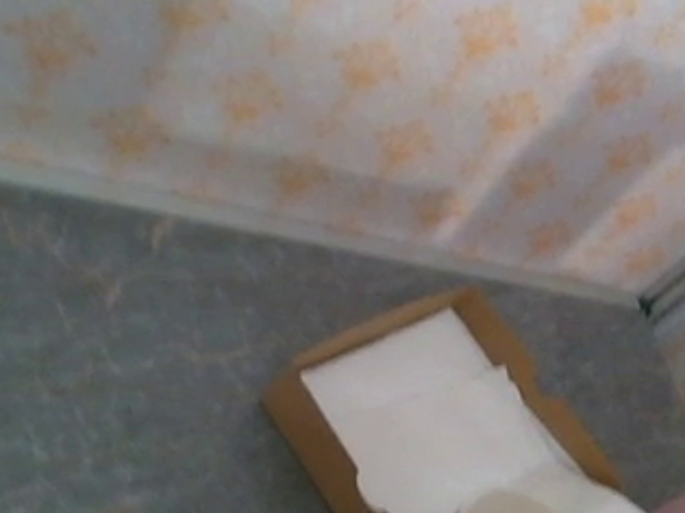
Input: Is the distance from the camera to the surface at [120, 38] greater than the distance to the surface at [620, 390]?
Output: nope
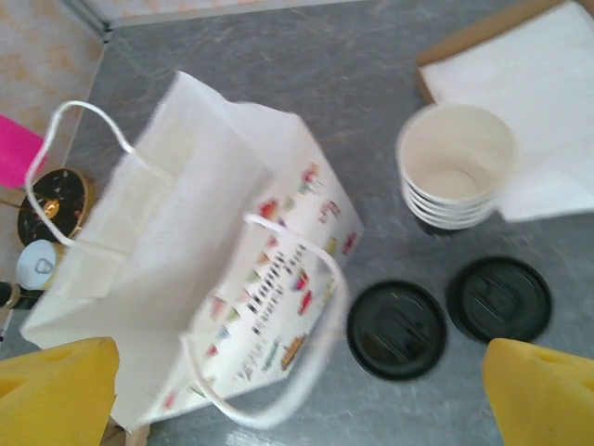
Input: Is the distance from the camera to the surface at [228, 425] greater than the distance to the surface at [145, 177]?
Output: yep
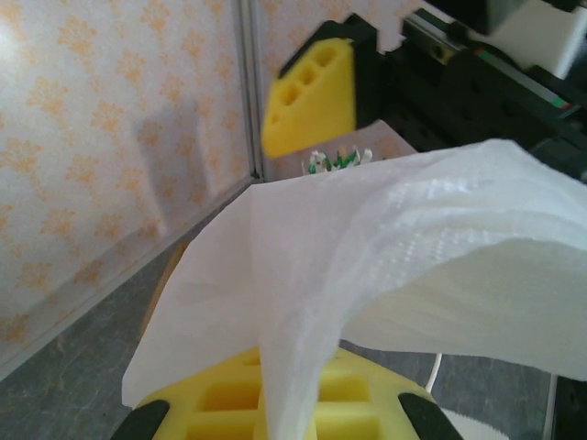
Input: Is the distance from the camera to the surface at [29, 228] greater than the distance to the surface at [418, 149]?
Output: yep
